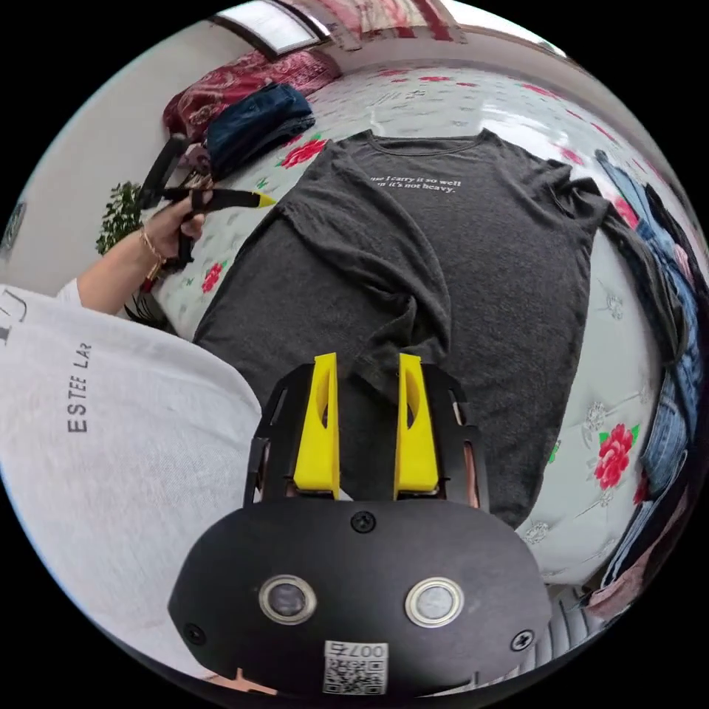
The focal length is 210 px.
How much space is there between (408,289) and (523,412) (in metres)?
0.173

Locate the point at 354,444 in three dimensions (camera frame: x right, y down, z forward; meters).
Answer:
(-0.001, 0.086, 0.210)

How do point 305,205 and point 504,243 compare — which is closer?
point 504,243

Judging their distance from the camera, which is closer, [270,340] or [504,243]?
[504,243]

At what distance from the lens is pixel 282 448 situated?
0.226 feet

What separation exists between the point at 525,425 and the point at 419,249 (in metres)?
0.218

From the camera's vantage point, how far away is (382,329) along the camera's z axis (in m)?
0.212

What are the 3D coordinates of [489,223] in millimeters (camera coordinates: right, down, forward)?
(162, -169, 186)

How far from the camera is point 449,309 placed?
0.195 metres

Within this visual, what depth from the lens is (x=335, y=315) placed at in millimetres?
242

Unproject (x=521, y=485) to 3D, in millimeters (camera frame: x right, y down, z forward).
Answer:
(160, 118, 139)

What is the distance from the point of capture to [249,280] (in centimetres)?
31.5

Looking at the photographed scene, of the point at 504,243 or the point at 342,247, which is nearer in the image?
the point at 504,243

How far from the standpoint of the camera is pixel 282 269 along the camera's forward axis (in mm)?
289

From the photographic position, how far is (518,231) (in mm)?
172

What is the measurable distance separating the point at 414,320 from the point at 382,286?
2.21 inches

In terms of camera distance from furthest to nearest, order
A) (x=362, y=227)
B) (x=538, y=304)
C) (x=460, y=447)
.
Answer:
(x=362, y=227) > (x=538, y=304) > (x=460, y=447)

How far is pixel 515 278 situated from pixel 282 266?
0.313 m

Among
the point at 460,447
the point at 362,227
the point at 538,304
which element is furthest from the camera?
the point at 362,227

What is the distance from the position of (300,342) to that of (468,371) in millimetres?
194

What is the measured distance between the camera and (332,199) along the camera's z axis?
0.902ft

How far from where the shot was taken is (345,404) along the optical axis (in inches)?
8.67

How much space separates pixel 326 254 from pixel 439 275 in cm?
15.3
